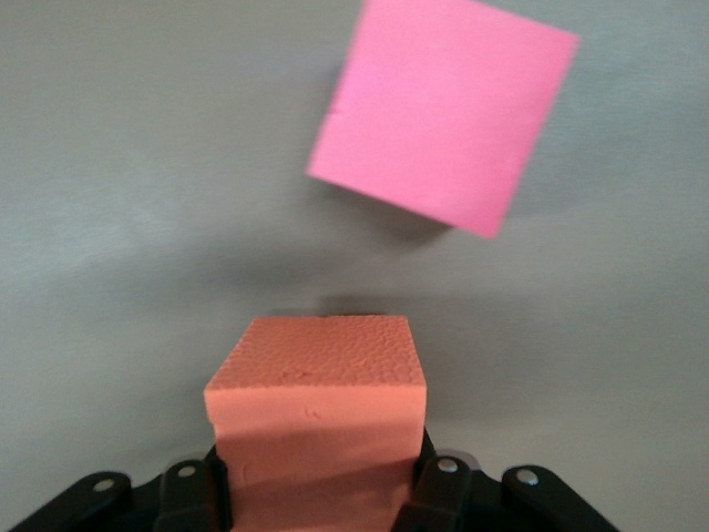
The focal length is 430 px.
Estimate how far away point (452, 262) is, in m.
0.19
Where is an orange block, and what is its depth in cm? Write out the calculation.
Location: (316, 399)
Opposite edges: (213, 423), (423, 423)
Apparent size = 423 − 213 = 210 px
Actual size ≈ 5.6 cm
Depth = focal length × actual size ÷ apparent size = 430 × 5.6 ÷ 210 = 11.5 cm
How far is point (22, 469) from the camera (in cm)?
22.9
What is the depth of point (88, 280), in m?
0.21
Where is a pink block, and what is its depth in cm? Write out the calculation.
Location: (449, 85)
Opposite edges: (343, 70), (536, 138)
Apparent size = √((536 − 343)² + (138 − 70)²) = 205 px
Actual size ≈ 5.8 cm
Depth = focal length × actual size ÷ apparent size = 430 × 5.8 ÷ 205 = 12.2 cm
